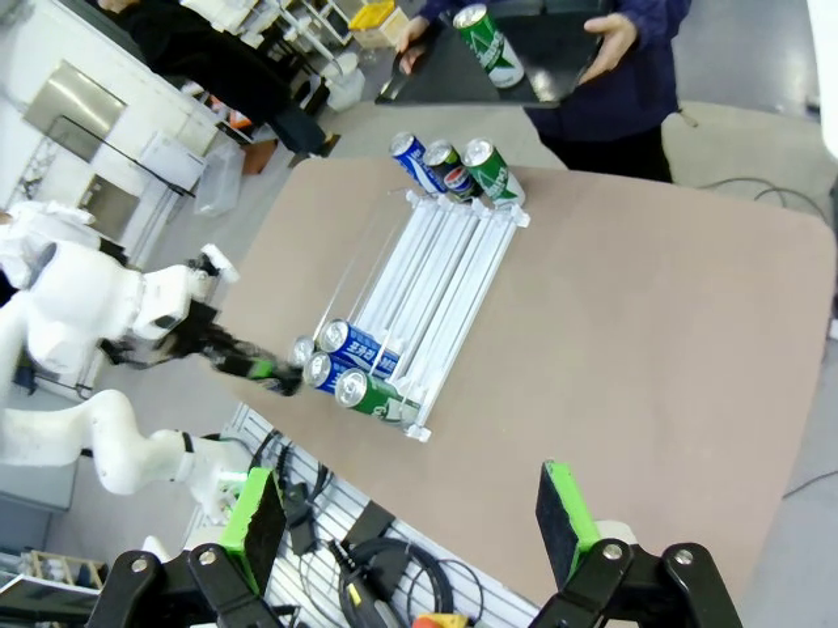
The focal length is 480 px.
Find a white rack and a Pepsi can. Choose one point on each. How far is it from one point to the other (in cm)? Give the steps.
White rack: at (420, 295), depth ≈ 77.7 cm
Pepsi can: at (406, 149), depth ≈ 75.1 cm
Difference across the image ≈ 24.1 cm
Depth difference = 77.7 − 75.1 = 2.6 cm
Total distance = √(difference across the image² + depth difference²) = √(24.1² + 2.6²) = 24.2 cm
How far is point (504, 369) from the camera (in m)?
0.66
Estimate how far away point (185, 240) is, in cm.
343.6
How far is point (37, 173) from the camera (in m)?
2.89
